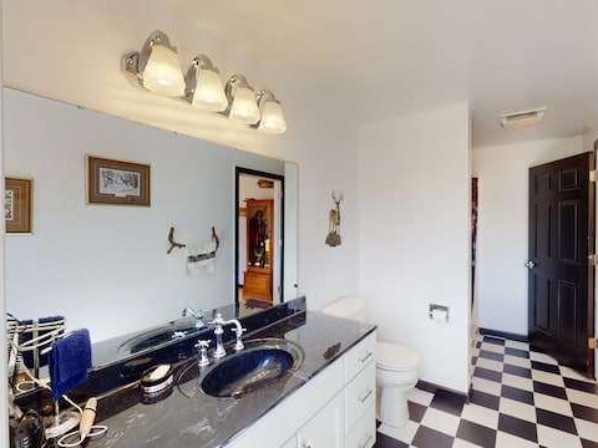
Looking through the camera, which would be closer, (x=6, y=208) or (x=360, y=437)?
(x=6, y=208)

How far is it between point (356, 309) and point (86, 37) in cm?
206

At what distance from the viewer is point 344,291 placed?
2.47 m

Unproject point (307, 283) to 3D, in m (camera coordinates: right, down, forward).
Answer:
(0.07, 0.39, 2.05)

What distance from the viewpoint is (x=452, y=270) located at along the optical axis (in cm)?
220

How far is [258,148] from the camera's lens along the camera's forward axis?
1.73m

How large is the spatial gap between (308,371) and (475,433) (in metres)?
1.42

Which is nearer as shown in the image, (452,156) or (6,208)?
(6,208)

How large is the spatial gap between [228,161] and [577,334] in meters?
3.10

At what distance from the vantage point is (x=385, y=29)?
4.43ft

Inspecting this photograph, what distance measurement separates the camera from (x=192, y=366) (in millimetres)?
1262

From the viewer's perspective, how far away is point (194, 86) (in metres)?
1.32

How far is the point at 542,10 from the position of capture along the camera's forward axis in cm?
117

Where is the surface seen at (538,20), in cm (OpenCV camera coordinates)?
(102, -86, 122)

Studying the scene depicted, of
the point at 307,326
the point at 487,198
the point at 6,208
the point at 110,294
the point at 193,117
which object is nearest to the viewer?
the point at 6,208

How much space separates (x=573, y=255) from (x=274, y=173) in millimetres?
2625

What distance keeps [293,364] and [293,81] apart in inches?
62.0

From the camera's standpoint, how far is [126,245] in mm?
1211

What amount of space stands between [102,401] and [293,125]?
1.62 m

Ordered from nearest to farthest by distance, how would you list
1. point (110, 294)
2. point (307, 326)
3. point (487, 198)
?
1. point (110, 294)
2. point (307, 326)
3. point (487, 198)

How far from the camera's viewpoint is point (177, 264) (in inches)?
54.0

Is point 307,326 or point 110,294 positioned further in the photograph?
point 307,326

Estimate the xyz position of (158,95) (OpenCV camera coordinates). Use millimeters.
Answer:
(-553, -518, 1295)
